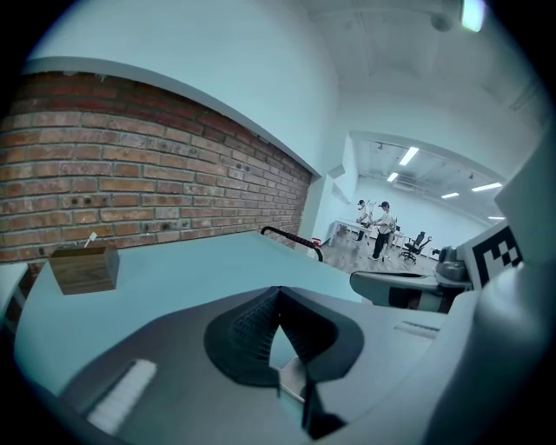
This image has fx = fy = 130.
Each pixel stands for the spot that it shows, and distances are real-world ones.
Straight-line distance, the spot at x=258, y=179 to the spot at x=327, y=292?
Around 0.76 m, point to point.
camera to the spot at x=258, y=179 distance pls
Somewhere near 0.86 m.
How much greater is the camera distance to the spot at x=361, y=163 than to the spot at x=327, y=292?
Estimated 3.85 m.
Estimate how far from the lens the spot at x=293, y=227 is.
1.51 m, roughly.
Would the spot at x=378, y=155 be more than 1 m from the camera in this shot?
Yep
